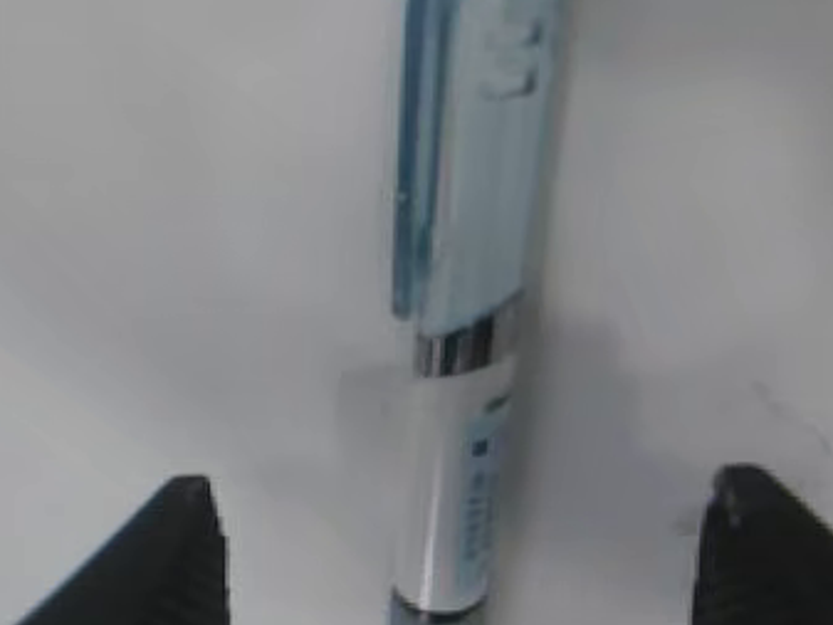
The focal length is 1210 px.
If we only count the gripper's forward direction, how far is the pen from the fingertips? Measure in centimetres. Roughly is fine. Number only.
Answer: 2
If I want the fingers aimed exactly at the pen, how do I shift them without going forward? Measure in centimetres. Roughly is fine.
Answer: 0 right and 4 up
